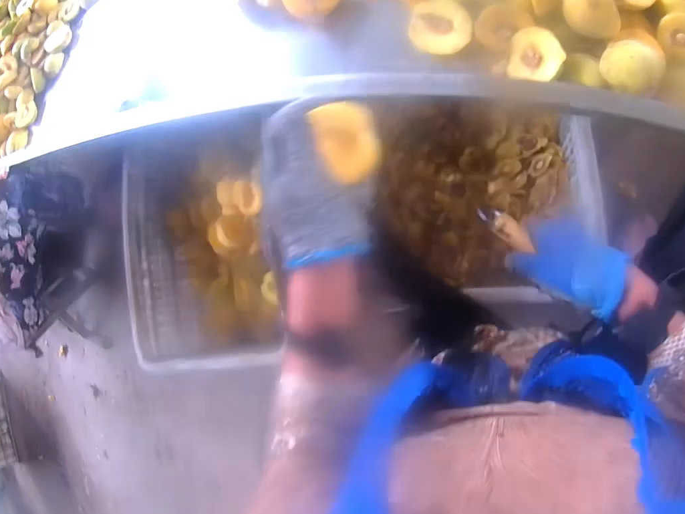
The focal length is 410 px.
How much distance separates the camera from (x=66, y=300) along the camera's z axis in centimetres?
122.8

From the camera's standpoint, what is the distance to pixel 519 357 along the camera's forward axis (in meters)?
0.349

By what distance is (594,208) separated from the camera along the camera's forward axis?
45.3 cm

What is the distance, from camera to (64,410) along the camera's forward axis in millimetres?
1344

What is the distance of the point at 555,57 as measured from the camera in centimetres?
33.2

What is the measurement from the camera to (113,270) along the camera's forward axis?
1.088 metres

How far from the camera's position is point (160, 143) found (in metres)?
0.795

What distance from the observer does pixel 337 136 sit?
0.295m

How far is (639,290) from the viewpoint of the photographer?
0.274 meters
